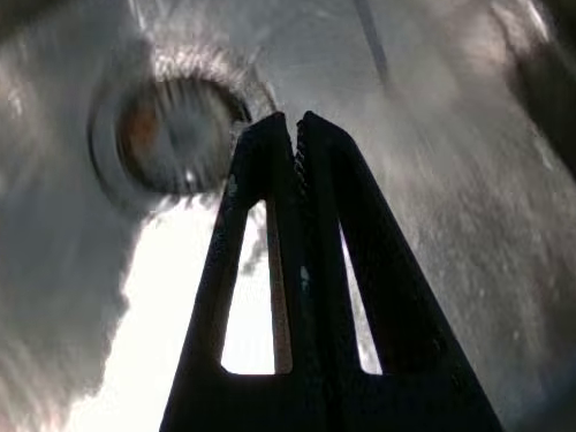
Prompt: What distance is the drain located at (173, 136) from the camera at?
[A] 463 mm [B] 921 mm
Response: [A] 463 mm

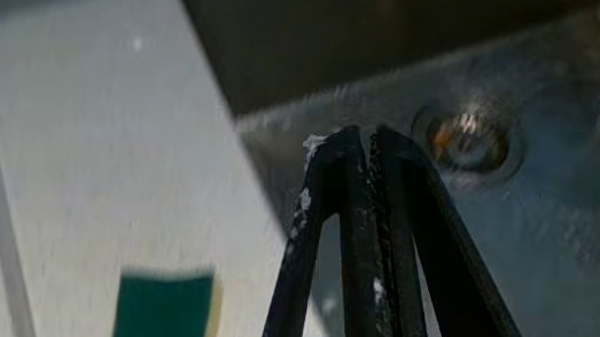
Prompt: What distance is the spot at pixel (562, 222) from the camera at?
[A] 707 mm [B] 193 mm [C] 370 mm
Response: [A] 707 mm

